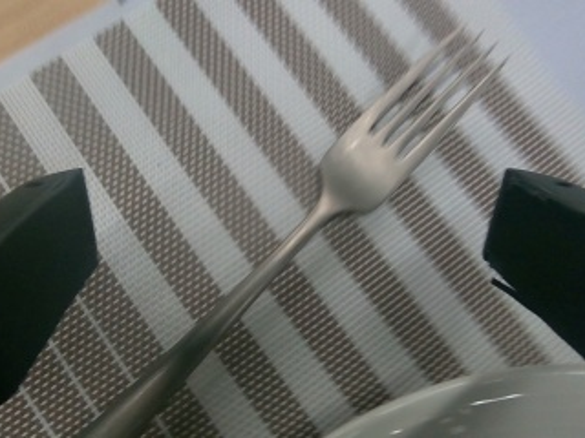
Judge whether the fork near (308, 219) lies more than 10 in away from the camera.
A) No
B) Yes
A

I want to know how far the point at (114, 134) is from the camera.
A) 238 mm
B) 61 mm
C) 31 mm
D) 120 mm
D

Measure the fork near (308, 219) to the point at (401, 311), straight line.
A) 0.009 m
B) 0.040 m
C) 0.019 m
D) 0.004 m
B

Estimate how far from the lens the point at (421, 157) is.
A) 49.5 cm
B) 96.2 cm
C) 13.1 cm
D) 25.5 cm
C

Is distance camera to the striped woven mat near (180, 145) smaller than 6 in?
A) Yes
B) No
A

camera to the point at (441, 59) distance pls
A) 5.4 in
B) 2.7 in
A

